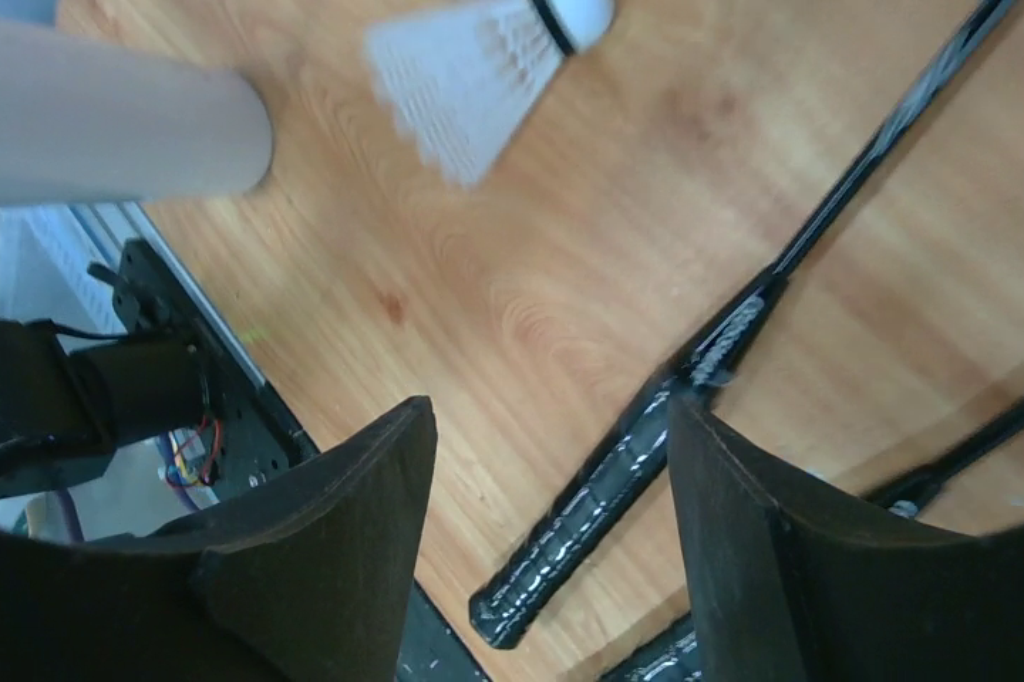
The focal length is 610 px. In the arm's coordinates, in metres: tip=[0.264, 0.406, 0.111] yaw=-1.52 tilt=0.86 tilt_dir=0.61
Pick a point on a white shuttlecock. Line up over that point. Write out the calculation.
White shuttlecock: at (465, 60)
Going straight down, the gripper lands at: (666, 347)
Error right in the image ≈ -0.085 m
Error up in the image ≈ 0.109 m
Image right, in the arm's axes = (cos(yaw), sin(yaw)) = (cos(-1.52), sin(-1.52)) = (0.051, -0.999)
Image up, in the arm's axes = (-sin(yaw), cos(yaw)) = (0.999, 0.051)
Move = error right × image right + error up × image up = -0.085 × (0.051, -0.999) + 0.109 × (0.999, 0.051) = (0.105, 0.090) m
New position = tip + move = (0.264, 0.406) + (0.105, 0.090) = (0.369, 0.496) m
Distance to move = √(0.105² + 0.090²) = 0.138 m
Lined up before the move (within 0.02 m)? 0.138 ≥ 0.02, so no
